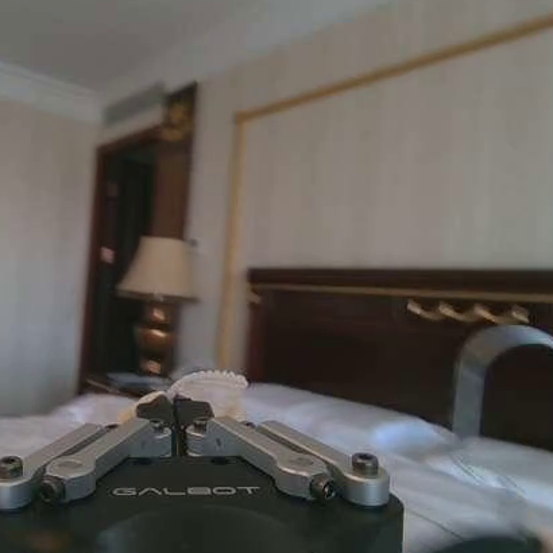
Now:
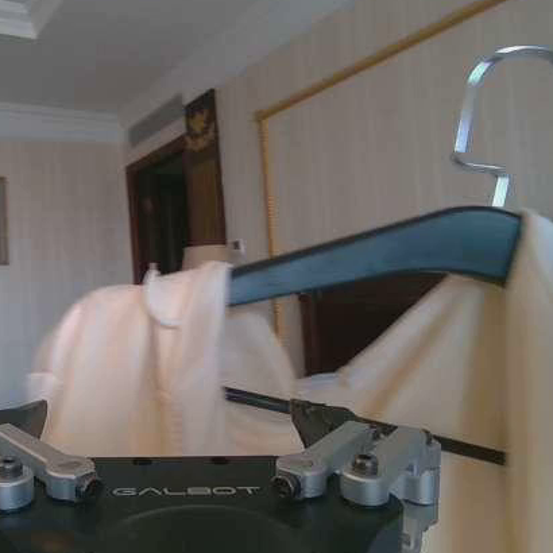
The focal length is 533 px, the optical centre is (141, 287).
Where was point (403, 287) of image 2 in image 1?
[353, 311]
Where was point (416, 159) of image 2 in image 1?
[385, 186]
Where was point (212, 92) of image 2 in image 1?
[195, 85]
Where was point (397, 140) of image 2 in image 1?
[370, 164]
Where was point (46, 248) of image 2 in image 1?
[0, 215]
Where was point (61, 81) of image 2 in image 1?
[43, 44]
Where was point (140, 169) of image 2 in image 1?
[111, 151]
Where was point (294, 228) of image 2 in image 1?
[255, 235]
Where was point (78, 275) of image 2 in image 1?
[30, 249]
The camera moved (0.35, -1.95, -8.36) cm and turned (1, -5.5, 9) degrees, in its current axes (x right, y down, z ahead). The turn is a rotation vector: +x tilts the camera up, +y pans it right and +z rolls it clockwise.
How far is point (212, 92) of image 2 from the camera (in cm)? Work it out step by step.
In image 1: (195, 85)
Lens distortion: small
With the camera's turn undone = (195, 85) rotated by (-1, 5.5, -9) degrees = (215, 83)
Parallax in y = 83 − 92 = -9 px, too small to triangulate
Depth ≈ 313.0 cm
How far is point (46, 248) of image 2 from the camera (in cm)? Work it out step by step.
In image 1: (0, 215)
Lens distortion: small
With the camera's turn undone = (0, 215) rotated by (-1, 5.5, -9) degrees = (45, 244)
Parallax in y = 244 − 248 = -4 px, too small to triangulate
Depth ≈ 383.9 cm
